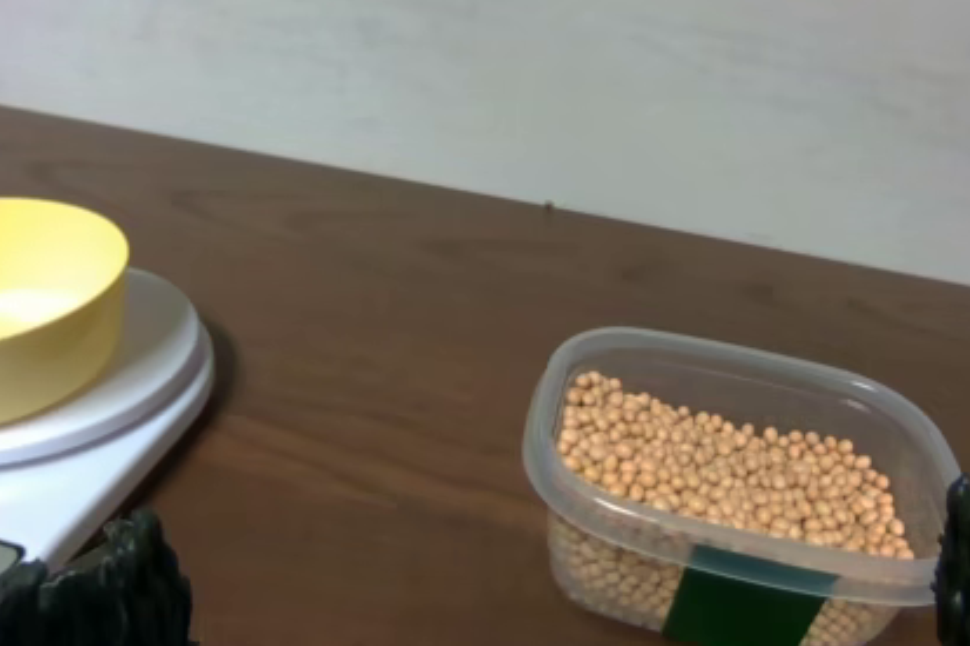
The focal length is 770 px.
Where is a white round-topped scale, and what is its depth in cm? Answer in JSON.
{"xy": [158, 355], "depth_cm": 33.2}
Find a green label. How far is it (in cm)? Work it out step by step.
Location: (743, 618)
Endpoints: (679, 583), (807, 630)
Apparent size = sqrt((807 - 679)^2 + (630 - 583)^2) = 136 px
Physical size ≈ 4.7 cm
Distance from the camera = focal length * physical size / apparent size = 770 * 4.7 / 136 = 26.6 cm
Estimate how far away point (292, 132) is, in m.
0.626
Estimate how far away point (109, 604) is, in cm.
8.1
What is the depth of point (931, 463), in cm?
28.9
